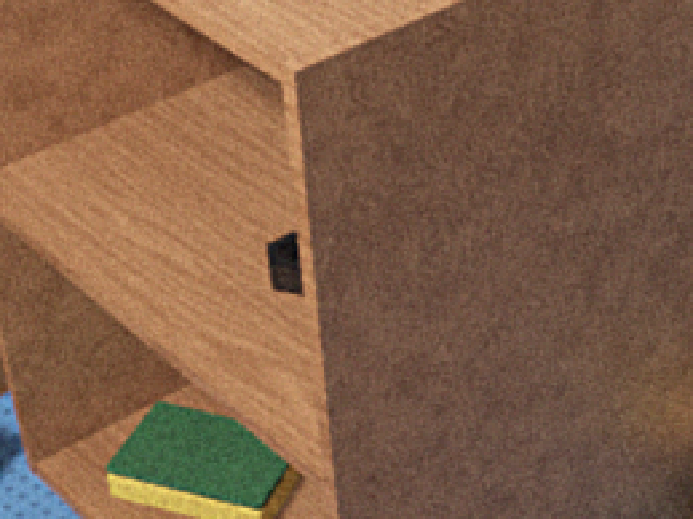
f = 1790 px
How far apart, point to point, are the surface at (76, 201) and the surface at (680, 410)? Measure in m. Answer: 0.359 m
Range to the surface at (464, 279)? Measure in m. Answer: 0.815 m
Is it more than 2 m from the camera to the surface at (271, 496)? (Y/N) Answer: N
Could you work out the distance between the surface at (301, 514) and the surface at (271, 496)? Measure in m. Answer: 0.025 m
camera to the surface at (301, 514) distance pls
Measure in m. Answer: 1.126 m
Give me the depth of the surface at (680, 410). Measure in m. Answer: 0.984 m
